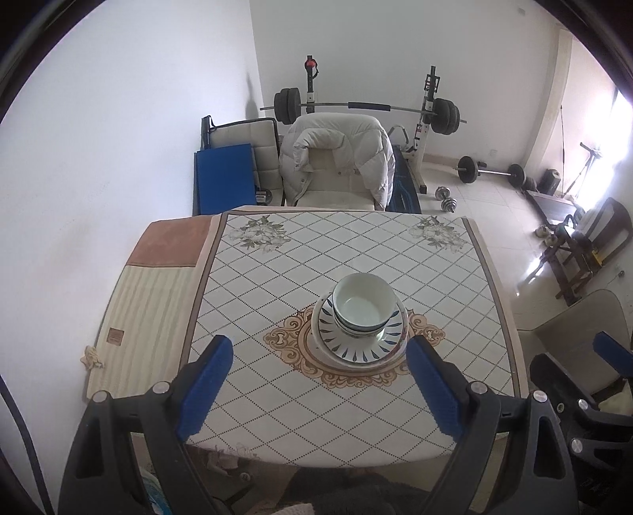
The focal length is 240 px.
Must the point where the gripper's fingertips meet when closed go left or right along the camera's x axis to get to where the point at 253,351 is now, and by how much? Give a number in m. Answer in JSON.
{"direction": "left", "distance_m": 0.136}

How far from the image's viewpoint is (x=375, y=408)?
40.3 cm

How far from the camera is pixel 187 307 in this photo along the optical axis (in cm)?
54.7

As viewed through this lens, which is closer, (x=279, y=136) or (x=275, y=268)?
(x=275, y=268)

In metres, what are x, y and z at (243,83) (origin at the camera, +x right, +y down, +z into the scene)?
(-0.542, -1.361, 1.334)

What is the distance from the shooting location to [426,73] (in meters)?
1.39

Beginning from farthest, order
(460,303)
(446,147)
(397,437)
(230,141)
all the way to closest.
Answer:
(446,147) → (230,141) → (460,303) → (397,437)

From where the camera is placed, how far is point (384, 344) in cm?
45.5

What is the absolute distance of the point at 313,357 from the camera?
471 mm

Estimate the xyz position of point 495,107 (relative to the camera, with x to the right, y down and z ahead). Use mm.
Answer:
(1731, -1580, 1474)

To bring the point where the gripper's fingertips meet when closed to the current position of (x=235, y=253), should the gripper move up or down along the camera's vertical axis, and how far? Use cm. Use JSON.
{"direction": "up", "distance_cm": 7.9}

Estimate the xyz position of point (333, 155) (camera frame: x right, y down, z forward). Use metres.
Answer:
(0.074, -0.544, 1.071)

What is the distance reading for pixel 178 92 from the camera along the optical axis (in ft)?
2.36

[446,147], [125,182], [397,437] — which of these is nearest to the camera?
[397,437]

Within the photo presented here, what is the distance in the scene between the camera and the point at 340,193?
120.9 cm

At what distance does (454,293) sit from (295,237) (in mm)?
446

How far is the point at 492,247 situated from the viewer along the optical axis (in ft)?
4.92

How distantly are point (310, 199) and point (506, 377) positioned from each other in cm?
110.9

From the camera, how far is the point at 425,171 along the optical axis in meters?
2.06

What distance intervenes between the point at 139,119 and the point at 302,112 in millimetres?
1377

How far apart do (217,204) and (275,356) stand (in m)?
0.85

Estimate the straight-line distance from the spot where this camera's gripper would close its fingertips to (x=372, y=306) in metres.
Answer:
0.34

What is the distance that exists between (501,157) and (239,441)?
3.12m

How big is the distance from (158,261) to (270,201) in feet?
2.31

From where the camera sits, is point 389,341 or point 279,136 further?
point 279,136

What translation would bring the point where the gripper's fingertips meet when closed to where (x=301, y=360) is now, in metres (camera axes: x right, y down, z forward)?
(-0.033, 0.149, 0.338)
